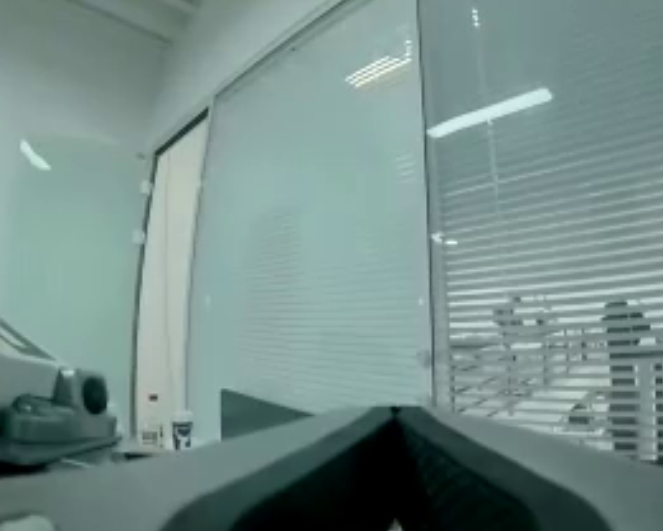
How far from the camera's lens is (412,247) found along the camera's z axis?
2.824 feet

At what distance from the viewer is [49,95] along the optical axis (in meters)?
2.224

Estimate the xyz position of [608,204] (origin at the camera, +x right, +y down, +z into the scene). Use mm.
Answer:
(475, -96, 552)

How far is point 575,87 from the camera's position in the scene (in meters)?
0.596

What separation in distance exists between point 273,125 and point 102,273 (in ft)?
5.458

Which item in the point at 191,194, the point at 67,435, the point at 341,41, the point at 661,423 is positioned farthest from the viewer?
the point at 191,194

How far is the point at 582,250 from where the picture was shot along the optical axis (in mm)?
583

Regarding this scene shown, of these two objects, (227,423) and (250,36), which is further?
(250,36)

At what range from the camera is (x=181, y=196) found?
203.1cm

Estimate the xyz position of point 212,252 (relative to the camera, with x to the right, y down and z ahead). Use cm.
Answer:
(-49.9, -4.7, 161.1)

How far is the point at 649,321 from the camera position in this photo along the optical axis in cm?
49.2

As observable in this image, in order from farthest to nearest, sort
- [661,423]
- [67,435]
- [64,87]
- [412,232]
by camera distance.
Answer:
1. [64,87]
2. [412,232]
3. [661,423]
4. [67,435]

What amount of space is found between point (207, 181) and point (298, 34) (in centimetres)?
78.7

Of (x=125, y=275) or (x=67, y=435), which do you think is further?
(x=125, y=275)

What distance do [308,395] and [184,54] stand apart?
238.7 cm

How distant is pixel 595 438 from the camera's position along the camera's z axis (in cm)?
53.7

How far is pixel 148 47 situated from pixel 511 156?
3.012m

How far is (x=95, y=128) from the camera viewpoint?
94.79 inches

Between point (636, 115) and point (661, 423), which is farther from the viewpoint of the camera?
point (636, 115)

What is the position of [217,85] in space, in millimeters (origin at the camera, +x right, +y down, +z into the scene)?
(-597, -885, 1796)

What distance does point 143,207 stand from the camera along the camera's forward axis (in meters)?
2.517

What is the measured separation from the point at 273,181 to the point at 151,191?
1589 millimetres

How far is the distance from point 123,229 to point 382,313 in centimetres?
215.7
